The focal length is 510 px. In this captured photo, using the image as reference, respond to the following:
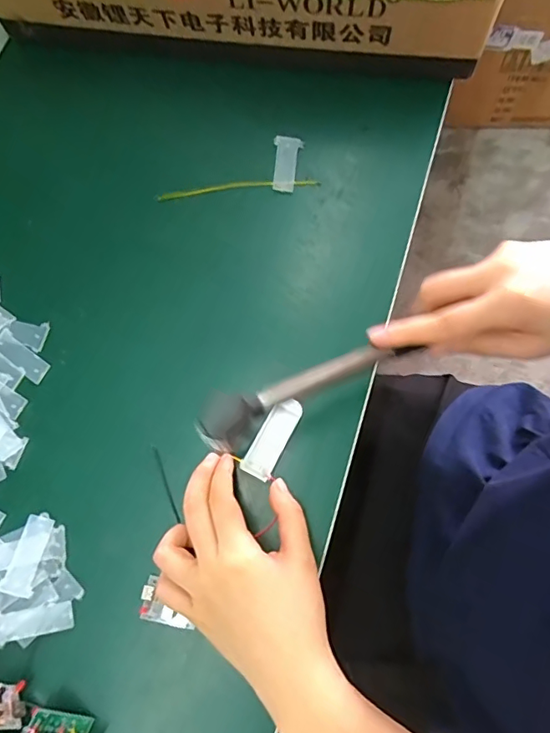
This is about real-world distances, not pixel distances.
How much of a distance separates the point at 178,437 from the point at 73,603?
12.2 centimetres

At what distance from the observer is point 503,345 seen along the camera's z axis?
29.2 centimetres

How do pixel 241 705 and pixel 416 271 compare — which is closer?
pixel 241 705

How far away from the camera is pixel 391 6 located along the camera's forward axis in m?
0.36

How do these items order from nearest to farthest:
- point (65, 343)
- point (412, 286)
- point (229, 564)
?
point (229, 564), point (65, 343), point (412, 286)

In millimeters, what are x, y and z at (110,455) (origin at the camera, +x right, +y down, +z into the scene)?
(-113, 61, 350)

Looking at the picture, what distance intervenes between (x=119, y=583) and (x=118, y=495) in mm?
56

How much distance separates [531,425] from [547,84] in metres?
1.06

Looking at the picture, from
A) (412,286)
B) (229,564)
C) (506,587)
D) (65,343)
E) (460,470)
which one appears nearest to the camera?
(229,564)

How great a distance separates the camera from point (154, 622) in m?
0.32

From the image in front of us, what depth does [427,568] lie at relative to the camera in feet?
1.42

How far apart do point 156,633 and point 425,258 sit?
1063 millimetres

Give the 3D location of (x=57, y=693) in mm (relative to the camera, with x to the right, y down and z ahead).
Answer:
(-134, 200, 312)

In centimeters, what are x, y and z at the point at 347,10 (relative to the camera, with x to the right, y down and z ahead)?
(5.2, -25.8, 36.9)

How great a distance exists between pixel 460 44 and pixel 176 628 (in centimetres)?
45.8

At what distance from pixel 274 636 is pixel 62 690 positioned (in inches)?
5.73

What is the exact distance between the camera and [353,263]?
0.38 metres

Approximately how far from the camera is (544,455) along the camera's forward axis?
389 millimetres

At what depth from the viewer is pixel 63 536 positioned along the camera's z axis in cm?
33.5

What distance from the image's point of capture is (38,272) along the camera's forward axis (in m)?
0.39

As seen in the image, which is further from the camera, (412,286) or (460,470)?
(412,286)

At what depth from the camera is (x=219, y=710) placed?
0.31 meters
